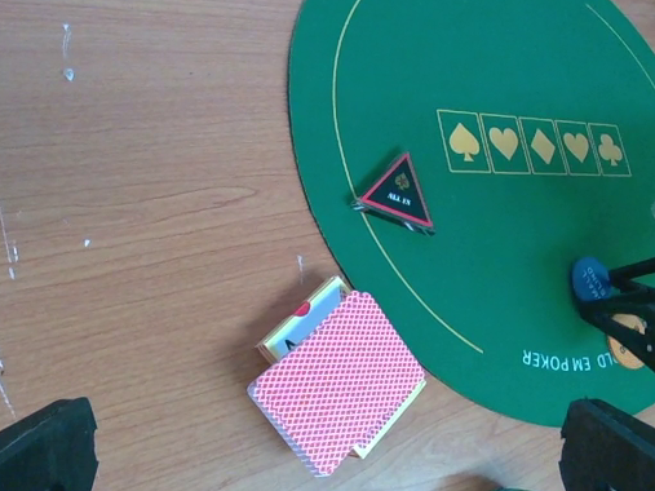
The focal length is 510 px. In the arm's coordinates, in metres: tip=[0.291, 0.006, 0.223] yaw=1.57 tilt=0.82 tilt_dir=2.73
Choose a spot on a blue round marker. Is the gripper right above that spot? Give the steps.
Blue round marker: at (589, 273)
Going straight down, the gripper lands at: (179, 413)
Error right in the image ≈ 0.327 m
Error up in the image ≈ 0.112 m
Image right, in the arm's axes = (cos(yaw), sin(yaw)) = (cos(1.57), sin(1.57)) = (0.001, 1.000)
Image up, in the arm's axes = (-sin(yaw), cos(yaw)) = (-1.000, 0.001)
Move = error right × image right + error up × image up = 0.327 × (0.001, 1.000) + 0.112 × (-1.000, 0.001) = (-0.112, 0.327) m
Goal = tip + move = (0.291, 0.006) + (-0.112, 0.327) = (0.179, 0.333) m
Distance to move = √((-0.112)² + 0.327²) = 0.346 m
Lined up (within 0.02 m)? 0.346 ≥ 0.02, so no
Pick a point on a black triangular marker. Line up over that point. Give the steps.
Black triangular marker: at (394, 195)
Going straight down, the gripper lands at: (179, 413)
Error right in the image ≈ 0.136 m
Error up in the image ≈ 0.149 m
Image right, in the arm's axes = (cos(yaw), sin(yaw)) = (cos(1.57), sin(1.57)) = (0.001, 1.000)
Image up, in the arm's axes = (-sin(yaw), cos(yaw)) = (-1.000, 0.001)
Move = error right × image right + error up × image up = 0.136 × (0.001, 1.000) + 0.149 × (-1.000, 0.001) = (-0.149, 0.136) m
Goal = tip + move = (0.291, 0.006) + (-0.149, 0.136) = (0.142, 0.142) m
Distance to move = √((-0.149)² + 0.136²) = 0.202 m
Lined up already (within 0.02 m)? 0.202 ≥ 0.02, so no
